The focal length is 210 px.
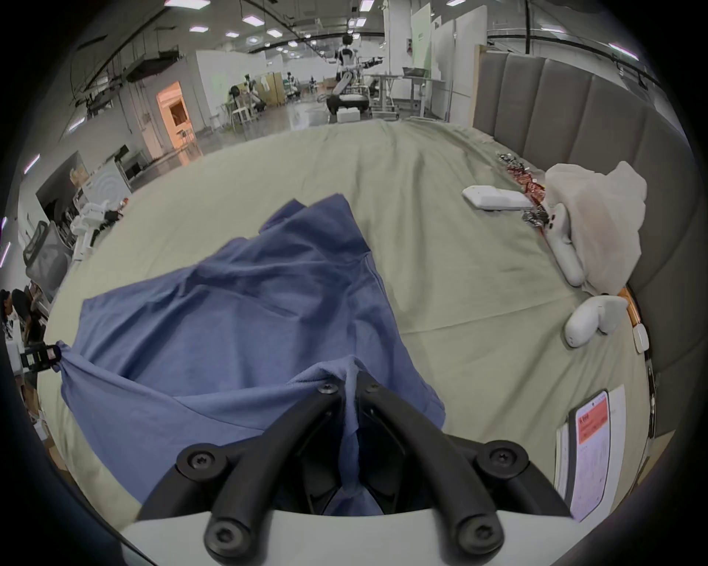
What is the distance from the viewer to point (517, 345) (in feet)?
0.485

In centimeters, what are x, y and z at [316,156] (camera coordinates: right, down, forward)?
(-8.4, -28.2, 40.3)

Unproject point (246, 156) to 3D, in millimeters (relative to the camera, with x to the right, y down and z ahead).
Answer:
(-307, -364, 477)

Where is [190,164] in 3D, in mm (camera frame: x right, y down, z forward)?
(-673, -490, 590)

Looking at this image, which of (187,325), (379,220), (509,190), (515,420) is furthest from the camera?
(509,190)

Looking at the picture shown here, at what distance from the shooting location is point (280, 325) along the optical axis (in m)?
0.163

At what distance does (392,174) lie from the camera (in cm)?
32.2

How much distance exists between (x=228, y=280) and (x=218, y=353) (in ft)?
0.235

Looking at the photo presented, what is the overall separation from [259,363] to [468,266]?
0.219 m

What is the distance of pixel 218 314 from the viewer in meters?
0.172

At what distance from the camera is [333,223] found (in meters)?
0.200

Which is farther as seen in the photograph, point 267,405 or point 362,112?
point 362,112

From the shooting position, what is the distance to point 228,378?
0.136 meters

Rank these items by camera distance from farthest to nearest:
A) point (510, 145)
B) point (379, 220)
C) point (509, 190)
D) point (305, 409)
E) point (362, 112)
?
point (362, 112)
point (510, 145)
point (509, 190)
point (379, 220)
point (305, 409)

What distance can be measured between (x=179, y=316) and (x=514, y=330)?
34.0 cm

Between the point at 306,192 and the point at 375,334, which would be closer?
the point at 375,334

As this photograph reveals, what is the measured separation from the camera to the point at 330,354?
15.1 cm

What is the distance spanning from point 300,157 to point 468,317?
17.77 inches

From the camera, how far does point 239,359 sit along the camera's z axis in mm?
144

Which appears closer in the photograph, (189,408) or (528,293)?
(189,408)

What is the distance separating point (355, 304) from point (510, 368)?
5.84 inches

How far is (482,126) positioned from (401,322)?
0.813 metres

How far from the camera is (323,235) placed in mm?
196
